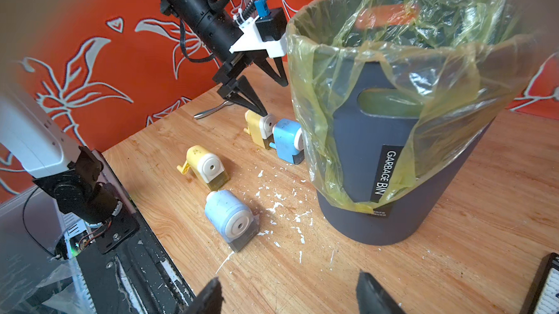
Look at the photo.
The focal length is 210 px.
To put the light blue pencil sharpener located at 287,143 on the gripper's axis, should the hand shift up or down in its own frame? You'd move down.
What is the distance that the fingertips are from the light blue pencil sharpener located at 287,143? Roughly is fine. 37 centimeters away.
